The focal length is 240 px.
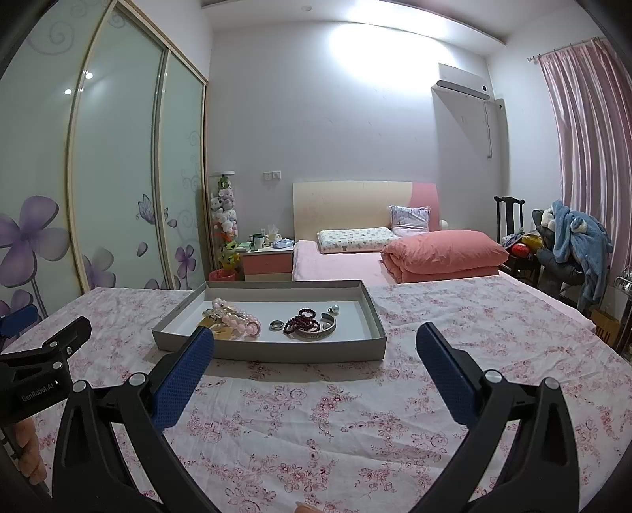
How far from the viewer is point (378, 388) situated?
236mm

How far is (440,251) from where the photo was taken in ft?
3.900

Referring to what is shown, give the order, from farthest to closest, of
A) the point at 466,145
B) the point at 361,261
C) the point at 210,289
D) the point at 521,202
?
the point at 466,145 > the point at 521,202 > the point at 361,261 > the point at 210,289

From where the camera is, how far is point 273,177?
7.403 feet

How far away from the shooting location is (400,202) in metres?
2.280

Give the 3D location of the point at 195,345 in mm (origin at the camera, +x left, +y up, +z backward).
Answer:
(50, -37, -87)

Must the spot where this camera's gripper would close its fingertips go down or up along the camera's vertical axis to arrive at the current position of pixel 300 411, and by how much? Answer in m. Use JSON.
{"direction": "down", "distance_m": 0.121}

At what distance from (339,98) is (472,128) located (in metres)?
1.643

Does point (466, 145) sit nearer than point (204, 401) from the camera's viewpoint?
No

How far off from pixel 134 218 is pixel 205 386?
140.7 centimetres

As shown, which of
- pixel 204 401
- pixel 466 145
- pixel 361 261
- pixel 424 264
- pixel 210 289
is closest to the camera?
pixel 204 401

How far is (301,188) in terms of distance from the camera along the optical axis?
224.3 cm

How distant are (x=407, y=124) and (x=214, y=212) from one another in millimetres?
2133

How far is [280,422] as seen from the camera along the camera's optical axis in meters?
0.196

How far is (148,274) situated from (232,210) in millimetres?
1038

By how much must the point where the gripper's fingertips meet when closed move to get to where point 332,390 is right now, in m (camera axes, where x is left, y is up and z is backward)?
(-0.018, -0.111, -0.111)

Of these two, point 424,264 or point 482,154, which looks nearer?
point 424,264

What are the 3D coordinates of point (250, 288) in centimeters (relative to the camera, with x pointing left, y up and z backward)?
(13.4, -6.5, -48.3)

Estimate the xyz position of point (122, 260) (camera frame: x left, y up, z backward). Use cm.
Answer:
(109.0, -2.2, -105.6)

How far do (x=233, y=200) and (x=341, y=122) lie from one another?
1.299 meters

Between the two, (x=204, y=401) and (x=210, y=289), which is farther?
(x=210, y=289)

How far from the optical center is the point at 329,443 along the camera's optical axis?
0.558 feet

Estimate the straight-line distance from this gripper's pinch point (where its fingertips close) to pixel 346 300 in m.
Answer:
0.338

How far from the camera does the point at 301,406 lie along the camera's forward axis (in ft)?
0.714

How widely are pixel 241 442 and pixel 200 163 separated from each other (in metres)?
2.455

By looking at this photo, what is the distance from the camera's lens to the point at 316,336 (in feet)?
1.123

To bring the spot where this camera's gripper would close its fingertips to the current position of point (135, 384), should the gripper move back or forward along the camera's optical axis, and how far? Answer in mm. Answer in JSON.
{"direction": "back", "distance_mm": 74}
